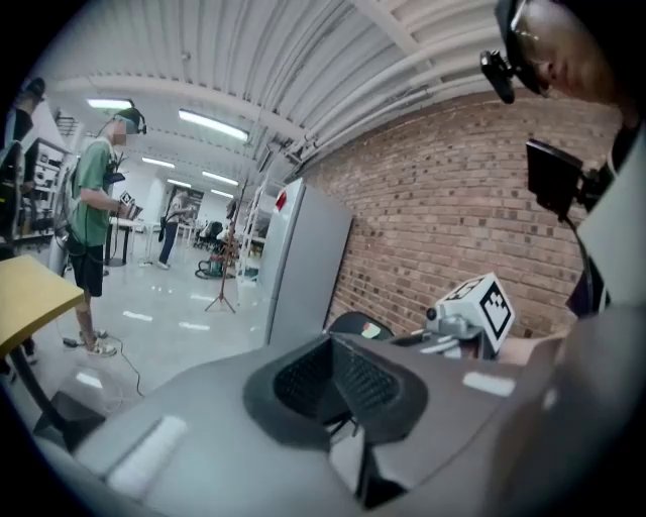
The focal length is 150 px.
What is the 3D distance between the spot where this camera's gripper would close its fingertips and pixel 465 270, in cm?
78.8

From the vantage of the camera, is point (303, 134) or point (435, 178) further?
point (303, 134)

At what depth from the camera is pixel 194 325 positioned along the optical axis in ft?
3.909

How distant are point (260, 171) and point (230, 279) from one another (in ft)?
7.695

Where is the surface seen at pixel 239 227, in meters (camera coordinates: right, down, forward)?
(-2.653, -0.890, 4.352)

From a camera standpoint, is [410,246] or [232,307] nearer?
[410,246]

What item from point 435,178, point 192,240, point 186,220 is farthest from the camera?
point 192,240

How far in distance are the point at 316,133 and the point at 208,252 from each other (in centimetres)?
445.9

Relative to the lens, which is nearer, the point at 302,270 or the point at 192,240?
the point at 302,270

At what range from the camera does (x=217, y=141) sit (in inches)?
90.13

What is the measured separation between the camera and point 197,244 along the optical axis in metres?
3.951

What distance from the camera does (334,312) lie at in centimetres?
123.6

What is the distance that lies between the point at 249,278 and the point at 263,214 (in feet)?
3.042

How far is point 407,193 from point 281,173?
271.5cm

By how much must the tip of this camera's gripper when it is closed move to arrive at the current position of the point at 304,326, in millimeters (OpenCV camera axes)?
(-176, 502, 1037)

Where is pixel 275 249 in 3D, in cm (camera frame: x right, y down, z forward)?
(-35.0, -4.5, 103.3)

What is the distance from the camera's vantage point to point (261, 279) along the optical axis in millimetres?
1179

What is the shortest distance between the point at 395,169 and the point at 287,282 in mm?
1119

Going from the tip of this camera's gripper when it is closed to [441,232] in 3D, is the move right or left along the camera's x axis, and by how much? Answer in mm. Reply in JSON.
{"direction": "right", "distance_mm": 597}

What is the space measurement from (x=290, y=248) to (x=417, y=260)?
0.768 m

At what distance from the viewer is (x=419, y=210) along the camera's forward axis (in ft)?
2.650

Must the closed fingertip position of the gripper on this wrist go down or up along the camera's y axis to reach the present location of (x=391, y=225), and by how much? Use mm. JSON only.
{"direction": "up", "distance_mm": 256}

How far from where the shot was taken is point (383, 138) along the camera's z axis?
1.112 meters

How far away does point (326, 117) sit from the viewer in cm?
124.8

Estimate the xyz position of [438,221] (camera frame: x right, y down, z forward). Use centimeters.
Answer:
(60.4, -18.7, 70.6)

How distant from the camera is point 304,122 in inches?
67.78

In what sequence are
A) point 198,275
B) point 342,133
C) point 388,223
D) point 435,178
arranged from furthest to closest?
point 198,275, point 342,133, point 388,223, point 435,178
